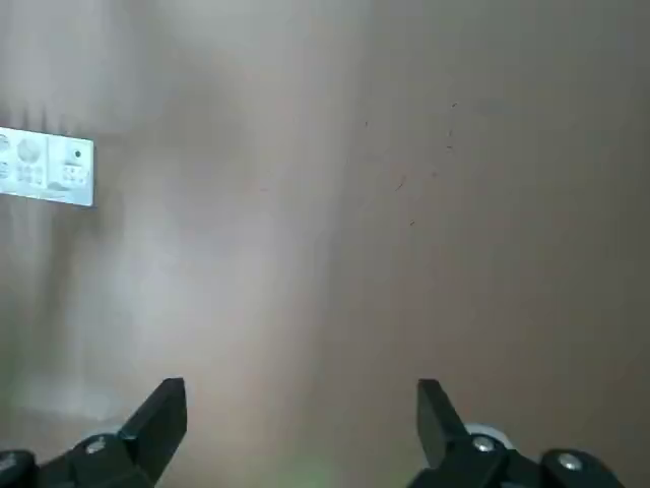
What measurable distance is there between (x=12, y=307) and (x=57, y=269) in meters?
0.110

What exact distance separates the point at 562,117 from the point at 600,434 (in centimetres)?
48.8

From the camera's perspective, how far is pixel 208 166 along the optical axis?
0.583 meters

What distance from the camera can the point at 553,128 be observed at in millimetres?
536

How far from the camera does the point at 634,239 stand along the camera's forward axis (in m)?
0.553

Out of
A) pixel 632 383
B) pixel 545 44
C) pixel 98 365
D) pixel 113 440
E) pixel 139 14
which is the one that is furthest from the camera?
pixel 98 365

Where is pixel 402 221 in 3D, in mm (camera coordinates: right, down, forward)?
(111, -36, 575)

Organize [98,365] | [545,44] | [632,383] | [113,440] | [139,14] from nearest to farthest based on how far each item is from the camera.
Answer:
[113,440] < [545,44] < [139,14] < [632,383] < [98,365]

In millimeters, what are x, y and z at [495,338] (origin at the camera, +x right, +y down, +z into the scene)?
(257, 140, 595)

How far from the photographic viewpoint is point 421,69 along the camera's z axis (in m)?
0.536

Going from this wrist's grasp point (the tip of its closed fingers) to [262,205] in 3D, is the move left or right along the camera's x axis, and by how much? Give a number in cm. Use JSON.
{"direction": "left", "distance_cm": 8.7}

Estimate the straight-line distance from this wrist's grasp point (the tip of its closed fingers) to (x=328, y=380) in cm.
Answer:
50.1

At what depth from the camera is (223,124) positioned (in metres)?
0.570

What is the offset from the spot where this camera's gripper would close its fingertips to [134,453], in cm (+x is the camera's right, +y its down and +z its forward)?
(-4.4, 0.2, -4.9)

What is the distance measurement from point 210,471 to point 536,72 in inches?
31.71

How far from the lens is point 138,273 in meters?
0.623

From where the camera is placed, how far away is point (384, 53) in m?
0.536

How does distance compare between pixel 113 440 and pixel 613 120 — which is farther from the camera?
pixel 613 120

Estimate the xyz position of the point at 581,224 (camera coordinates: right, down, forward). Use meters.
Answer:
(0.363, -0.031, 0.556)

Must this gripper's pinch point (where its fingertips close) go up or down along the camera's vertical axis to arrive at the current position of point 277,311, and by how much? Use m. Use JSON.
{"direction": "down", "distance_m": 0.048}

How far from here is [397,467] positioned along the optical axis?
64.8 centimetres

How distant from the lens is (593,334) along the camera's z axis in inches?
22.94

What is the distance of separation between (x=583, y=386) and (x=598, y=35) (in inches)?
19.73

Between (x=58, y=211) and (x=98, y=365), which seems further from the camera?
(x=98, y=365)

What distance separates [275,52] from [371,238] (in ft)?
0.970

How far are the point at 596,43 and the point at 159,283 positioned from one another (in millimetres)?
708
